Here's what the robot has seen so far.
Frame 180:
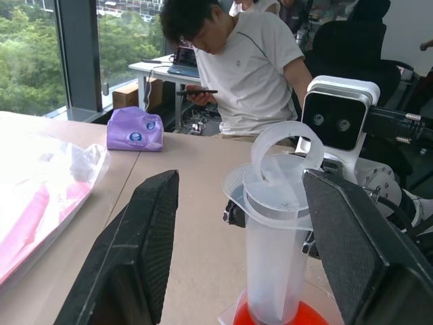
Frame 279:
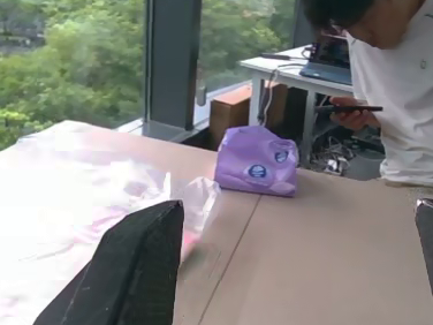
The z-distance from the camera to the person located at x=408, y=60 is 96.7 centimetres.
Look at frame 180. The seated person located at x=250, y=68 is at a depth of 95.3 centimetres.
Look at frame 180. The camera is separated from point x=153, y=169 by 57.4 centimetres.
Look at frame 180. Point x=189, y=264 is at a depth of 36.5 centimetres.
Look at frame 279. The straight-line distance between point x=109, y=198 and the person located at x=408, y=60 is 70.5 centimetres.
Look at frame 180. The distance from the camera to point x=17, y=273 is 31.7 centimetres.
